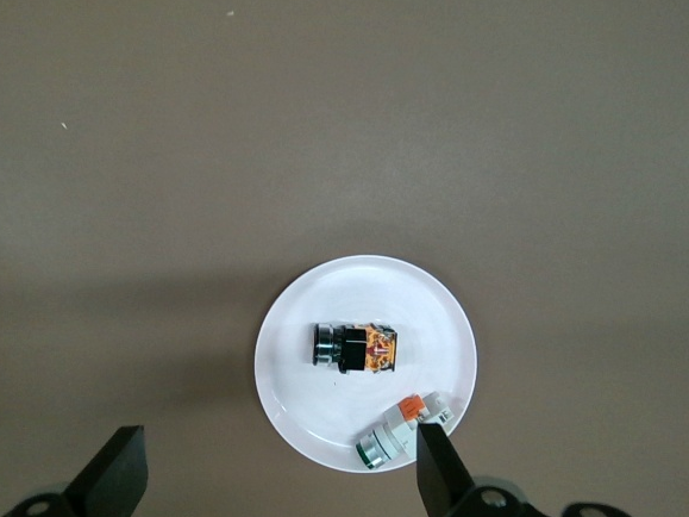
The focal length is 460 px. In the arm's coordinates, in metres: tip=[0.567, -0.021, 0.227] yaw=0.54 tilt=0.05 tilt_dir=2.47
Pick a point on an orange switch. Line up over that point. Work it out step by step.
Orange switch: at (355, 348)
Spot straight below the gripper: (300, 318)
Gap right in the picture ≈ 0.043 m
Gap up in the picture ≈ -0.021 m
Picture right, in the arm's axes = (cos(yaw), sin(yaw)) = (cos(0.54), sin(0.54)) = (0.858, 0.514)
Picture up, in the arm's axes = (-sin(yaw), cos(yaw)) = (-0.514, 0.858)
Move = gap right * picture right + gap up * picture up = 0.043 * (0.858, 0.514) + (-0.021) * (-0.514, 0.858) = (0.048, 0.004) m
New position = tip + move = (0.567, -0.021) + (0.048, 0.004) = (0.615, -0.017) m
Distance to move = sqrt(0.048^2 + 0.004^2) = 0.048 m
Lined up before the move (within 0.02 m)? 0.048 >= 0.02, so no
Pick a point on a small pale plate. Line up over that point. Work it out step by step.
Small pale plate: at (298, 394)
Spot straight below the gripper: (300, 318)
Gap right in the picture ≈ -0.004 m
Gap up in the picture ≈ -0.067 m
Picture right, in the arm's axes = (cos(yaw), sin(yaw)) = (cos(0.54), sin(0.54)) = (0.858, 0.514)
Picture up, in the arm's axes = (-sin(yaw), cos(yaw)) = (-0.514, 0.858)
Move = gap right * picture right + gap up * picture up = -0.004 * (0.858, 0.514) + (-0.067) * (-0.514, 0.858) = (0.031, -0.060) m
New position = tip + move = (0.567, -0.021) + (0.031, -0.060) = (0.598, -0.081) m
Distance to move = sqrt(0.031^2 + (-0.060)^2) = 0.068 m
Lined up before the move (within 0.02 m)? 0.068 >= 0.02, so no
